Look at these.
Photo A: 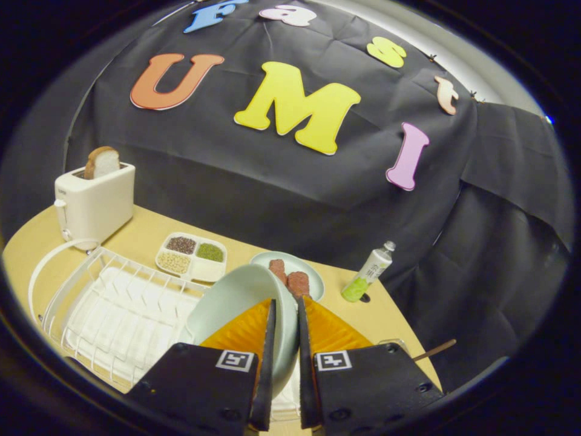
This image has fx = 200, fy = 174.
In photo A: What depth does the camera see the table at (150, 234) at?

About 44.5 centimeters

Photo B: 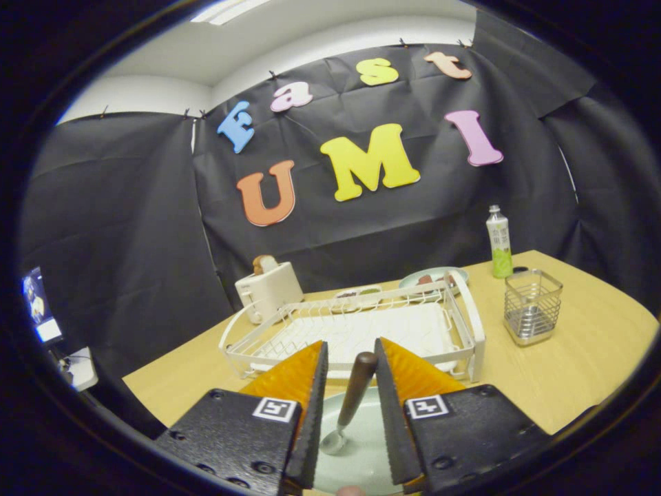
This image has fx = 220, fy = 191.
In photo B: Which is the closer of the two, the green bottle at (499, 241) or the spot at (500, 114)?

The green bottle at (499, 241)

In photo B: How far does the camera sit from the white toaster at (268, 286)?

About 62.8 centimeters

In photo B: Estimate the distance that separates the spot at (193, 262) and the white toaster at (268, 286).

About 64.4 centimeters

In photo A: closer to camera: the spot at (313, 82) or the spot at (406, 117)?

The spot at (313, 82)

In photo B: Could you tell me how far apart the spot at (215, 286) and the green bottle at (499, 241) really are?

About 125.1 centimeters

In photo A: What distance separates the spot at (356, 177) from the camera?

About 64.3 centimeters

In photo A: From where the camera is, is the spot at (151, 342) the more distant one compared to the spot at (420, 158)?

No

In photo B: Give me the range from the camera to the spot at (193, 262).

About 99.1 centimeters

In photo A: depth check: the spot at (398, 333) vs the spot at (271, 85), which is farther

The spot at (271, 85)

